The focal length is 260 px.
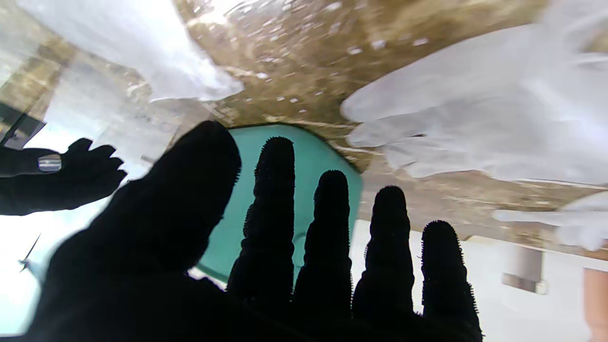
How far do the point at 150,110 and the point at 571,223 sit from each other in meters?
0.505

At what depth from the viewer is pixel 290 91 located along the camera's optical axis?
209 millimetres

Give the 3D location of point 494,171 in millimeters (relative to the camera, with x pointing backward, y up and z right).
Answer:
(-226, 3, 164)

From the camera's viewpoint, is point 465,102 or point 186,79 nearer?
point 465,102

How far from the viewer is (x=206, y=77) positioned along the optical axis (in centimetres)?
21.4

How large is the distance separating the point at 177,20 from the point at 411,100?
0.543 feet

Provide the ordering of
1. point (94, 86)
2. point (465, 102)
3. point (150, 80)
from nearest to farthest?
point (465, 102) < point (150, 80) < point (94, 86)

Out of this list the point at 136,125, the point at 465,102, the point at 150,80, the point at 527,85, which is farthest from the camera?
the point at 136,125

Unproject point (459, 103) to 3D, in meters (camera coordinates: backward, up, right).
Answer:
(-0.164, 0.045, 0.096)

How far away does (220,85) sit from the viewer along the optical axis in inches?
8.46

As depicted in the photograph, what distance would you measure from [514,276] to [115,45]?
0.634 meters

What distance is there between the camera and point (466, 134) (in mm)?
192

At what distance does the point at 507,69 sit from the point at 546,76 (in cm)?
1.8

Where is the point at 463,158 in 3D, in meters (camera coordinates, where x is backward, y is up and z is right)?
(-0.223, 0.014, 0.135)

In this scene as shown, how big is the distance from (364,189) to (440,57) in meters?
0.259

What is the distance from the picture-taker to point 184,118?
0.329 meters

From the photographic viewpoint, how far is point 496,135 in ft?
0.594

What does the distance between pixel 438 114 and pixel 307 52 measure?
99 mm

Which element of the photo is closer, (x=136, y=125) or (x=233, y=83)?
(x=233, y=83)

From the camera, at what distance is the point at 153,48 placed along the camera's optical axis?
0.686 feet

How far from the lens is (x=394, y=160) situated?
0.265 m

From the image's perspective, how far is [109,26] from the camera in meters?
0.201

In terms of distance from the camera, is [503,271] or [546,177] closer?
[546,177]
